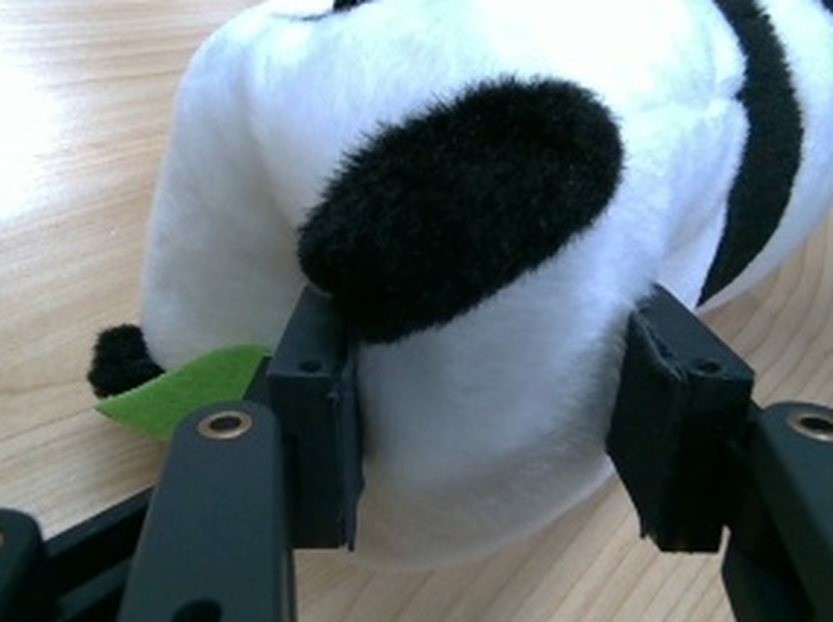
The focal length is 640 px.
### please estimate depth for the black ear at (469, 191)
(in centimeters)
Maybe 8.7 cm.

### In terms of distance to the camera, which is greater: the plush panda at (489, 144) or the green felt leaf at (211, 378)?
The green felt leaf is further.

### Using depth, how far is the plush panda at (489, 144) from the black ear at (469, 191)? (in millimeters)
Just about 7 mm.

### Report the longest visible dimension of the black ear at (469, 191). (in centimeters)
It's 4.4 cm long.

